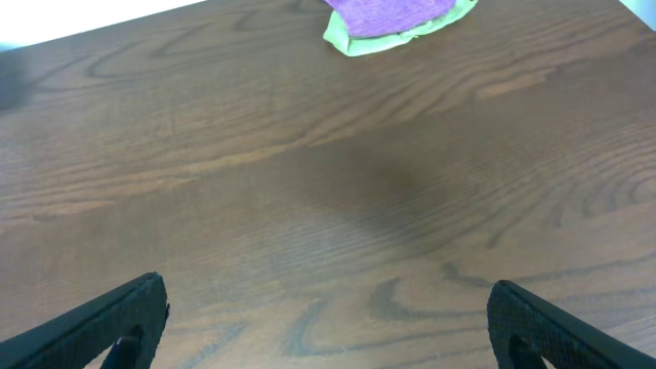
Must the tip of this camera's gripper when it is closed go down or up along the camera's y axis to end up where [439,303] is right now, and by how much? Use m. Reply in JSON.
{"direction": "down", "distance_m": 0.083}

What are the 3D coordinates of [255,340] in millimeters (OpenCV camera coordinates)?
(-67, 153, 321)

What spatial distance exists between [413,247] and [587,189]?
0.670ft

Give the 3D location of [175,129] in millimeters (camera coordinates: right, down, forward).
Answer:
(-200, -71, 443)

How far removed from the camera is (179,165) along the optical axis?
41.8 centimetres

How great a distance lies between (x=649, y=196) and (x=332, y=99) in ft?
1.212

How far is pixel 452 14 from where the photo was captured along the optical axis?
1.588 feet

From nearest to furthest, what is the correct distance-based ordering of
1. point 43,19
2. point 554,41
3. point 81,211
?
point 81,211 < point 554,41 < point 43,19

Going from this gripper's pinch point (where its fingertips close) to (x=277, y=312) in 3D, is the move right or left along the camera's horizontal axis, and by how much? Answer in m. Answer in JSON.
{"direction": "left", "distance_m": 0.047}

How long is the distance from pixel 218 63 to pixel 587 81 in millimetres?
504

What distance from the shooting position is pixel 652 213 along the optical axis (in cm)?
34.2

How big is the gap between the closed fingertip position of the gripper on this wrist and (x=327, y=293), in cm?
25.2

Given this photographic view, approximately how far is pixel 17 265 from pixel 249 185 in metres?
0.277

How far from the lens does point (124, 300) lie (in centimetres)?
7.7

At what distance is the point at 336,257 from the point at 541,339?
0.283 metres

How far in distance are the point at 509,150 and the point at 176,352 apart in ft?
1.381

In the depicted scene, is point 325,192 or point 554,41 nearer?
point 325,192

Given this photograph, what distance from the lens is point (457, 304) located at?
32.0 centimetres

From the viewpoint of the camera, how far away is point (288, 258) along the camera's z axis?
35.4 cm

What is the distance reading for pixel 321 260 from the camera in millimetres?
350

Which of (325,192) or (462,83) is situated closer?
(325,192)

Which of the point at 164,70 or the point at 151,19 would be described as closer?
the point at 164,70

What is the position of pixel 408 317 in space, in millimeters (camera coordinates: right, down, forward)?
(80, 129, 319)

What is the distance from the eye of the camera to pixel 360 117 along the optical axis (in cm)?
42.8

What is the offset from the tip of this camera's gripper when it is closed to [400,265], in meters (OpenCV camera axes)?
(0.078, 0.050, 0.246)

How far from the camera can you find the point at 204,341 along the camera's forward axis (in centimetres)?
32.4

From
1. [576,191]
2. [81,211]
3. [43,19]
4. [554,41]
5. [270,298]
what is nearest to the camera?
[270,298]
